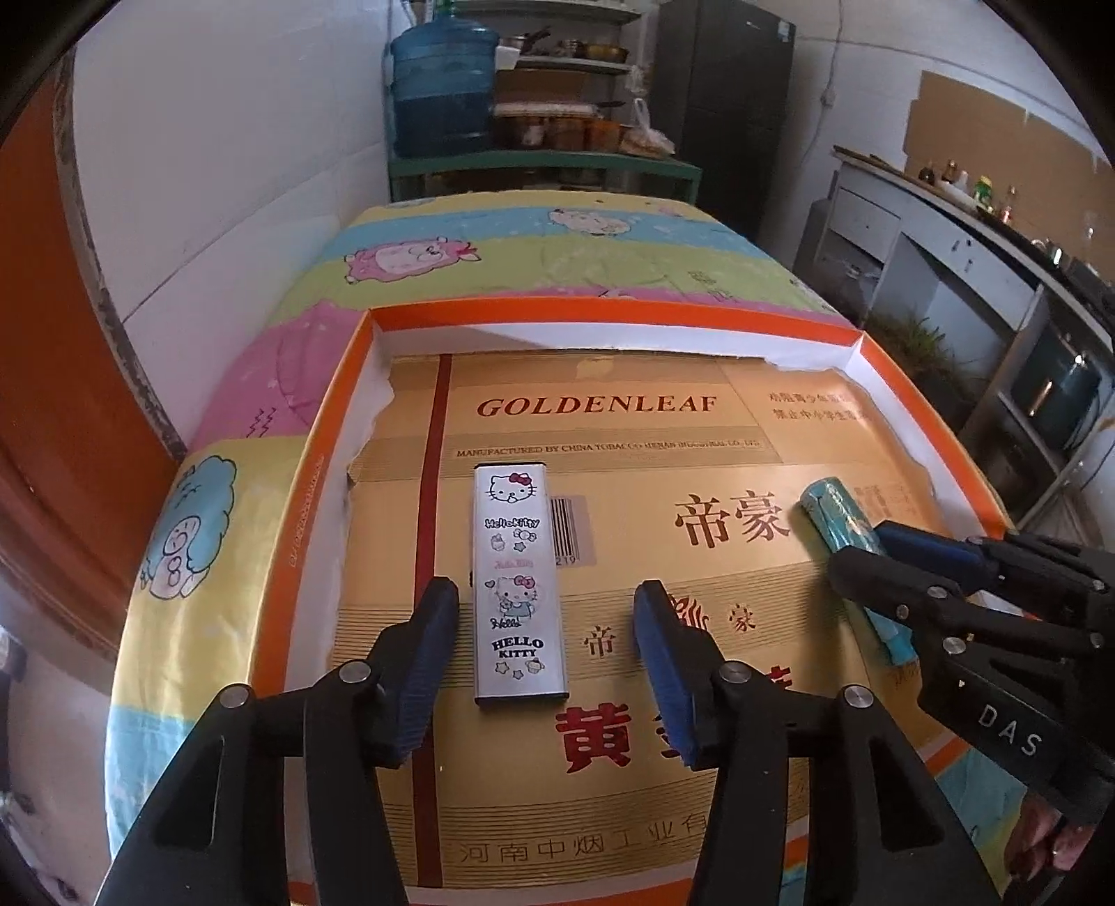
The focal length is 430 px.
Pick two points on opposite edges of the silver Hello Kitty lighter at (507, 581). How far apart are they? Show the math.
Real size ~ 2.3 cm
Endpoints: (473, 584), (556, 579)
Size in the image = sqrt((556 - 473)**2 + (584 - 579)**2) = 83 px
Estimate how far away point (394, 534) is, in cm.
13.9
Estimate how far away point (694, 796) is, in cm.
8.9
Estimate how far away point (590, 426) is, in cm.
18.0
